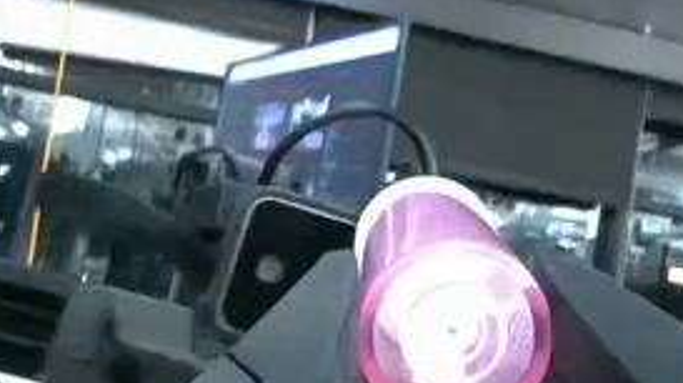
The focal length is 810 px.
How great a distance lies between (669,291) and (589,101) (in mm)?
915

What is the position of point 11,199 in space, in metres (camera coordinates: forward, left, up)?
(3.366, 1.348, -0.026)

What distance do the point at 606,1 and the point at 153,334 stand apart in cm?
357.4

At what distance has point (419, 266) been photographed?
0.296ft

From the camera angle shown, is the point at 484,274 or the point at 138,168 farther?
the point at 138,168

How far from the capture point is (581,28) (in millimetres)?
3425

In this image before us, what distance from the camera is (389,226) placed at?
111 millimetres

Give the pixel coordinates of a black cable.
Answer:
(341, 113)

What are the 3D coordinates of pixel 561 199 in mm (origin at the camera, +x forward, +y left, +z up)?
(3515, -967, -29)

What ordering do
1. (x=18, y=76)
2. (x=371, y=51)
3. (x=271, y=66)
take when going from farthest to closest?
(x=18, y=76) > (x=271, y=66) > (x=371, y=51)

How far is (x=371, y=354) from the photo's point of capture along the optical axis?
0.091 meters

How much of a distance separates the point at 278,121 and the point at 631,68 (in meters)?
2.690

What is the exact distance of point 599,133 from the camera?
136.74 inches

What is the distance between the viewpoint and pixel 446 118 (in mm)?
3414

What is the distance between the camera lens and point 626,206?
349.6cm

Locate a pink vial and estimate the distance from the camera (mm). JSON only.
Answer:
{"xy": [454, 314], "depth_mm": 90}

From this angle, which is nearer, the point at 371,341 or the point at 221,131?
the point at 371,341

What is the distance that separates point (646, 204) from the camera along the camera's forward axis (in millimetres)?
3546

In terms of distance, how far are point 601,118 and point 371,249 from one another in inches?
140.27
